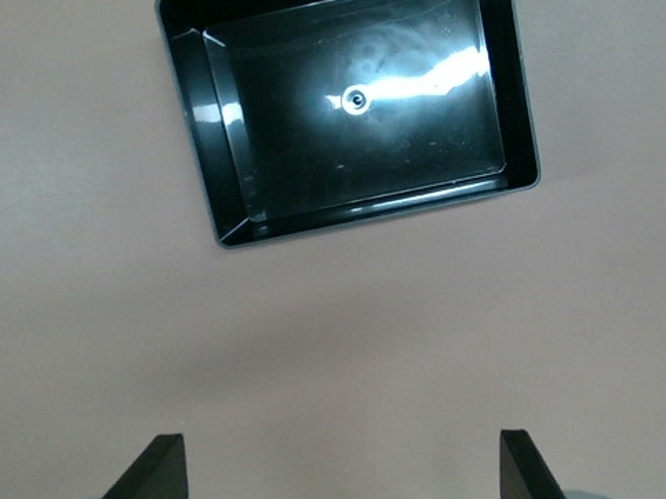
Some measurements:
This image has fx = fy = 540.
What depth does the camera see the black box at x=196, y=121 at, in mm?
544 mm.

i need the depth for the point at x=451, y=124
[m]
0.59 m.

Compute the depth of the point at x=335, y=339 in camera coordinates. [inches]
26 in.

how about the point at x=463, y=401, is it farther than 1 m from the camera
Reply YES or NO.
NO.

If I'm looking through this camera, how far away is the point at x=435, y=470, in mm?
674 mm.

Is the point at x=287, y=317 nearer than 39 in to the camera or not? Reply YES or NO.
YES.

